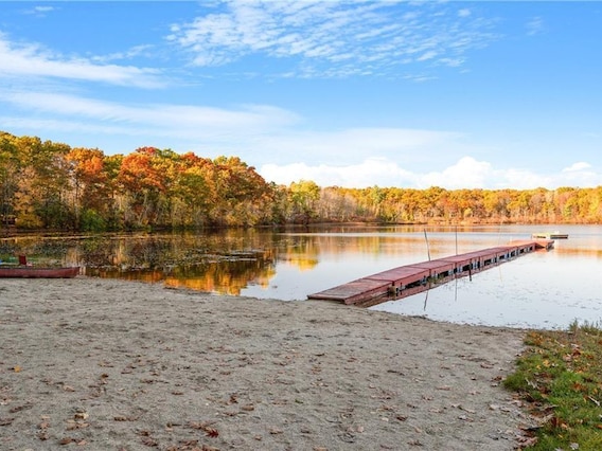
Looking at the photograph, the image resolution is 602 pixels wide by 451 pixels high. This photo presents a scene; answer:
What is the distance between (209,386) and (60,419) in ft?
6.05

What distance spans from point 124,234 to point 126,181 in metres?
16.0

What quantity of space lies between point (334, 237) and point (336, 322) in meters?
46.4

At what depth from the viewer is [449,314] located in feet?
49.9

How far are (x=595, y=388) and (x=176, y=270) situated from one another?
20.0 m

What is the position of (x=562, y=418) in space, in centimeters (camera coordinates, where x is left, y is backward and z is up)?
(-293, -567, -217)

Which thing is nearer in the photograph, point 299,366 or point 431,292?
point 299,366

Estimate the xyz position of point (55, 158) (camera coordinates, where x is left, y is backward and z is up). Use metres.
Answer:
(29.06, -58.94, 7.96)

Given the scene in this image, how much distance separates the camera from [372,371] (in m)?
7.47

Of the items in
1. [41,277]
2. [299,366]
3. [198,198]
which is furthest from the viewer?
[198,198]

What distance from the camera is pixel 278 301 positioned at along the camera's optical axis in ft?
48.4

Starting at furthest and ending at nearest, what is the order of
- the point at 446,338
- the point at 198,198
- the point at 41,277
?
1. the point at 198,198
2. the point at 41,277
3. the point at 446,338

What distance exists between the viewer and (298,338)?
9562 mm

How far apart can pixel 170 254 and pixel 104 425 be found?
90.5 ft

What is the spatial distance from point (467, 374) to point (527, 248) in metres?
40.0

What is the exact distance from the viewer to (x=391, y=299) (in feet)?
59.7

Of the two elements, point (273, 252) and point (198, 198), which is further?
point (198, 198)

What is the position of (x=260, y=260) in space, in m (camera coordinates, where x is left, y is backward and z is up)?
(2.42, -29.64, -2.11)

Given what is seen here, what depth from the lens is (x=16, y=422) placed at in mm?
5115

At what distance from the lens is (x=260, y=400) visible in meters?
6.10

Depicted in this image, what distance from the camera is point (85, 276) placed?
20.5 meters

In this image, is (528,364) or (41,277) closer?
(528,364)

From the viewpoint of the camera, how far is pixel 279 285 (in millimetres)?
20302
